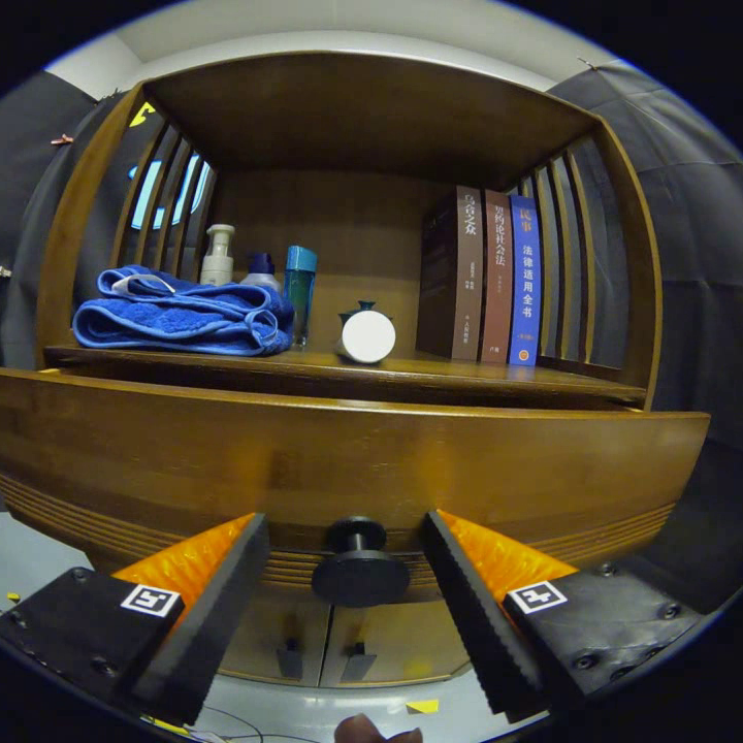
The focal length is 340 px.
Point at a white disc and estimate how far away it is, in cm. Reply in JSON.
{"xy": [367, 336], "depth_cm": 22.3}
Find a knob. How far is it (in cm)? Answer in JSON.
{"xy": [359, 564], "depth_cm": 10.9}
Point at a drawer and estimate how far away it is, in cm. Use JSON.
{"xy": [337, 454], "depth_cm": 13.4}
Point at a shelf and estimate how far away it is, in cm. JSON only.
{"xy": [348, 375], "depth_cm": 20.8}
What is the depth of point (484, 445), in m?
0.135
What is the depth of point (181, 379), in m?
0.212
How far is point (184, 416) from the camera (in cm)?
12.9
